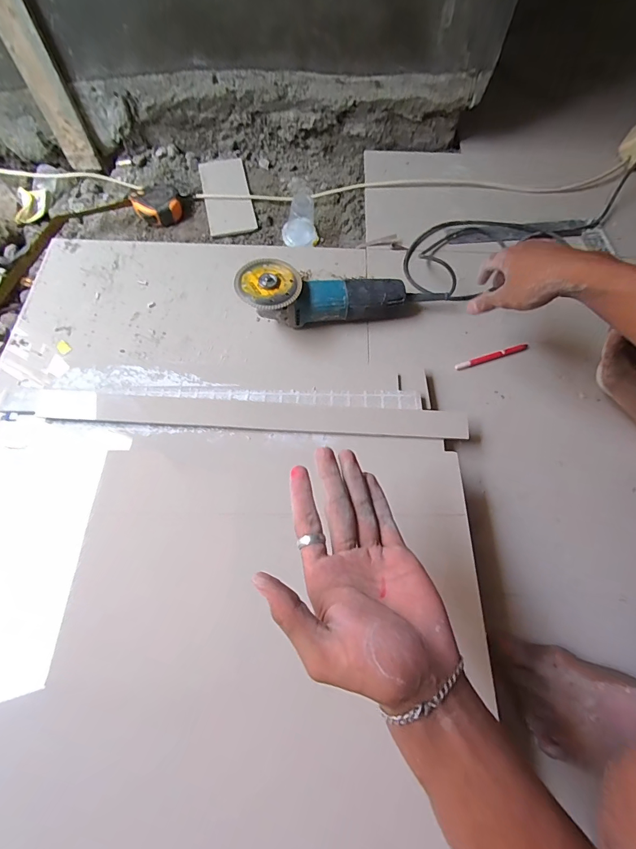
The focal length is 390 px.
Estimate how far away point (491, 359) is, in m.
0.637
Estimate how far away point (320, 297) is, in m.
0.595
